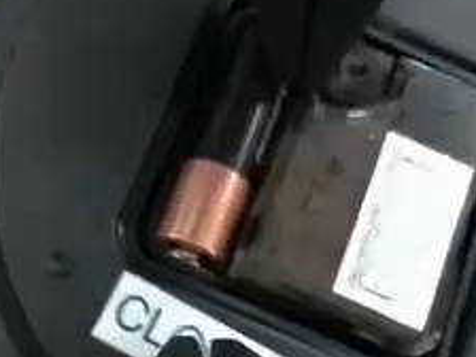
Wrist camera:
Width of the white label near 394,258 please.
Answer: approximately 0.023 meters
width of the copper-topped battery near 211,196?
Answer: approximately 0.014 meters
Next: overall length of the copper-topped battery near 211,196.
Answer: approximately 0.043 meters
